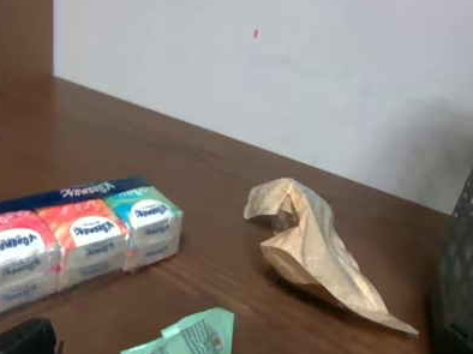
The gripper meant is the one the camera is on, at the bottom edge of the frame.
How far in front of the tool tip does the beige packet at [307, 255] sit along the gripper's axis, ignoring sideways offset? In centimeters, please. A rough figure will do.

About 22 cm.

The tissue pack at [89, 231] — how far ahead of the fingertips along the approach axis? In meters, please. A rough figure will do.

About 0.18 m along the axis.

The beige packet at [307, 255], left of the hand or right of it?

Pretty sure it's right.

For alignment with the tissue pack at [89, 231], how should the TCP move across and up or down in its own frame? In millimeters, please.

To center the tissue pack at [89, 231] on the tool axis, the gripper moves 117 mm left and 76 mm down.

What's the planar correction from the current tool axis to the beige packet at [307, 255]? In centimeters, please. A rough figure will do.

It's 6 cm right and 12 cm down in the gripper's frame.

